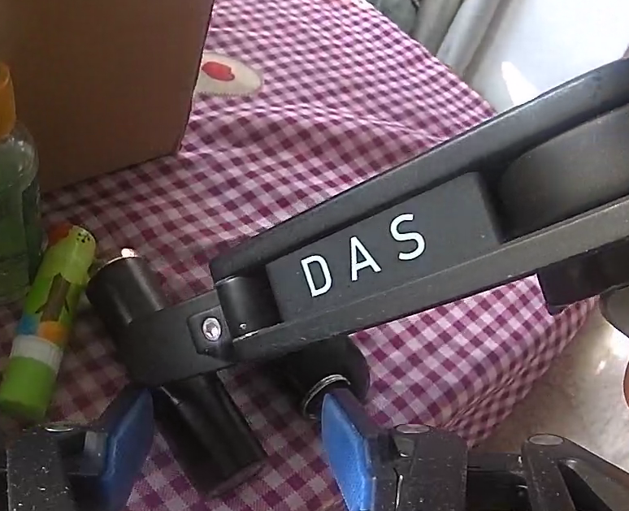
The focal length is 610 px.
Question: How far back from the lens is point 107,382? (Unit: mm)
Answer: 169 millimetres

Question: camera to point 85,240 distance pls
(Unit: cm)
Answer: 18.4 centimetres

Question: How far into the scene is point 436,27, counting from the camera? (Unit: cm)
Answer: 121.2 centimetres

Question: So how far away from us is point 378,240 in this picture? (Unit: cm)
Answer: 7.9 centimetres

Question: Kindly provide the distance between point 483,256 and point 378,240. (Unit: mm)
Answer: 14 millimetres

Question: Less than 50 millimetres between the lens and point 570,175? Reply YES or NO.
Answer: NO

